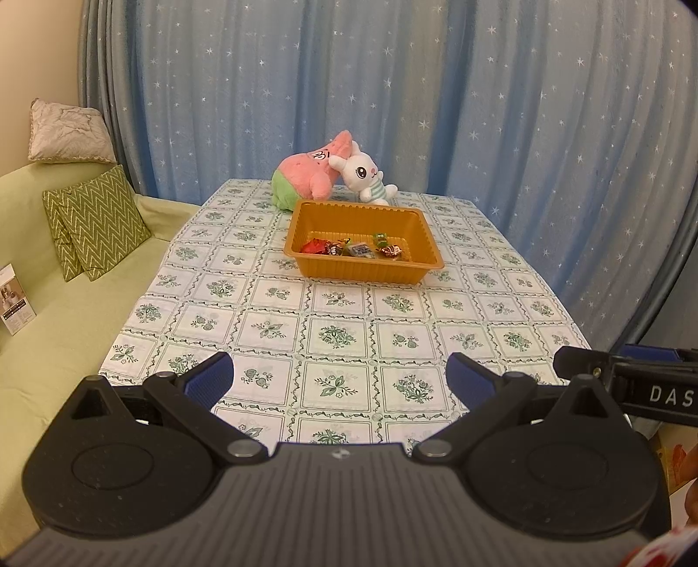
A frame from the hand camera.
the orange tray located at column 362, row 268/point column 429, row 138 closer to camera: orange tray located at column 362, row 268
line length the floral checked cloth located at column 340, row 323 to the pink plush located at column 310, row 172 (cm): 40
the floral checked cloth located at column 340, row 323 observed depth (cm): 49
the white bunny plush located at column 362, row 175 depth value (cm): 77
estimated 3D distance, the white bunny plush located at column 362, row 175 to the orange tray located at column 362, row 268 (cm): 32
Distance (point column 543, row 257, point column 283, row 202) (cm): 95
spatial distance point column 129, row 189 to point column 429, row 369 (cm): 139
